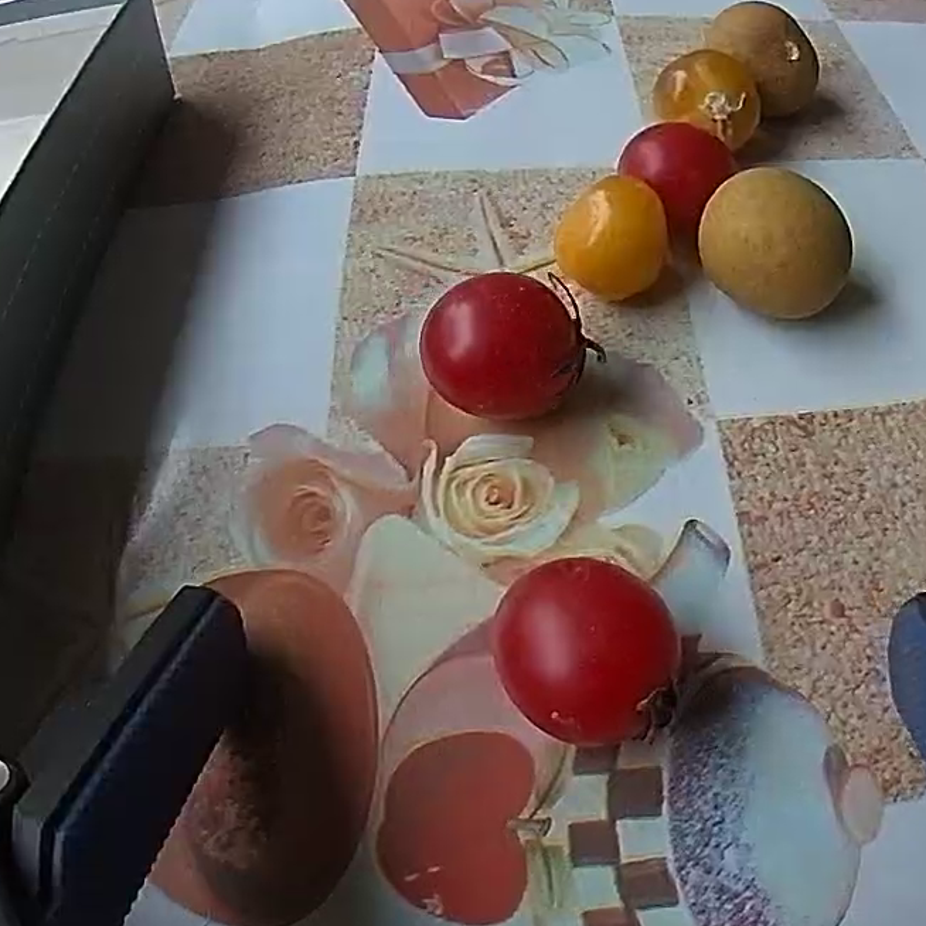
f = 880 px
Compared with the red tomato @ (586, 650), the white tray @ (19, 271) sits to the left in the photo.
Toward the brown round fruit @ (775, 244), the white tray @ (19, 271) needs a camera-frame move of 5.0 inches right, 0.2 inches up and 0.6 inches forward.
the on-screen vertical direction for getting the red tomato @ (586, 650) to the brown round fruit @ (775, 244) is up
